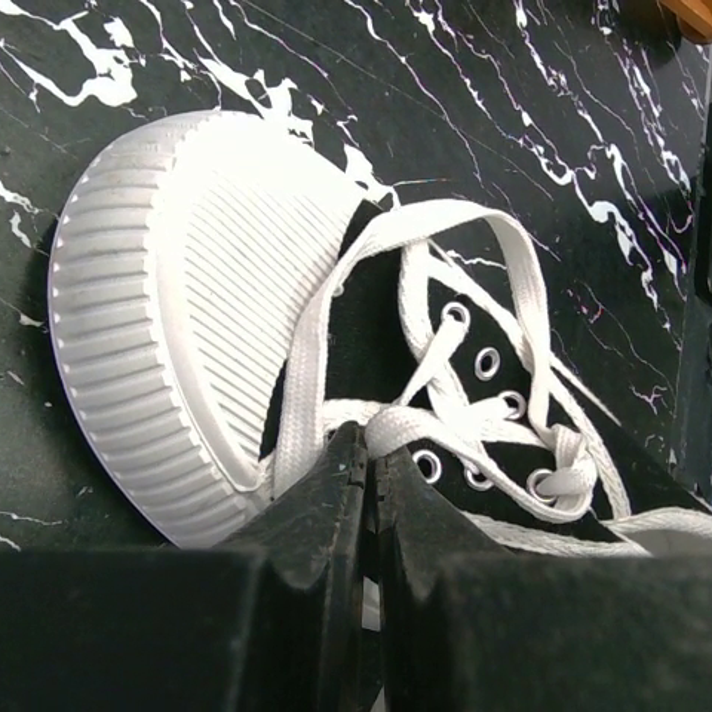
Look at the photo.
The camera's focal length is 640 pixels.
Estimate the distance between the camera and the white ribbed rubber toe cap seen at column 208, row 211. [centimetres]
=> 12.5 centimetres
the white ribbed rubber toe cap seen at column 208, row 211, width
[centimetres]
=> 4.7 centimetres
Could you tell me how long the white ribbed rubber toe cap seen at column 208, row 211 is in the real world in centimetres?
=> 8.1 centimetres
